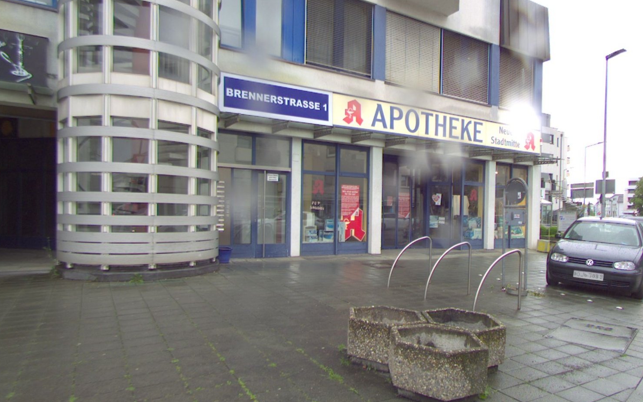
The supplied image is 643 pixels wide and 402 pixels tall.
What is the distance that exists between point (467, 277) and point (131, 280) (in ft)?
20.9

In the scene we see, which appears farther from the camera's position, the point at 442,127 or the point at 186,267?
the point at 442,127

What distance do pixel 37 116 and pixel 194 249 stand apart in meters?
5.46

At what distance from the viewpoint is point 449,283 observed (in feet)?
26.3

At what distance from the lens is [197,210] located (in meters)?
9.99

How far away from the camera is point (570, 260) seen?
7.92 meters

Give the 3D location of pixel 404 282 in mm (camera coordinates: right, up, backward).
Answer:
(1569, -1469, -7924)

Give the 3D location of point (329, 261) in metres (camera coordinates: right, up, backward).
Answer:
(0.20, -1.43, -10.47)

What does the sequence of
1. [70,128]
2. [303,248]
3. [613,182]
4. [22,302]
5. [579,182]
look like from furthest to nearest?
[579,182] > [613,182] > [303,248] > [70,128] > [22,302]

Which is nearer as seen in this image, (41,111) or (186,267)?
(186,267)

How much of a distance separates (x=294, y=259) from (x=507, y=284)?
5069 millimetres

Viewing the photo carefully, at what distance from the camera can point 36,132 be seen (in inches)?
506

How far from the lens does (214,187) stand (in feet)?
33.8

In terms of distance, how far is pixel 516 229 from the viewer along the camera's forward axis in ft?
52.5

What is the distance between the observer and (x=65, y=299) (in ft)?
19.7

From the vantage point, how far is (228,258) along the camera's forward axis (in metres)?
10.1

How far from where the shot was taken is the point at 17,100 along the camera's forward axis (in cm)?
855

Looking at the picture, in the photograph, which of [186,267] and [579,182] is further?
[579,182]

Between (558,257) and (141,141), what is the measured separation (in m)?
8.29

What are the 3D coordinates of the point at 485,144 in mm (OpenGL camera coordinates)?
(5598, 1858, -14361)

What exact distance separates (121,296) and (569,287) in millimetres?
7888

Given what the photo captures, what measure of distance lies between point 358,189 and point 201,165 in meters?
4.47

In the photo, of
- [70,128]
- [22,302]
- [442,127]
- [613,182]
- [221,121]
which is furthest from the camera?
[613,182]
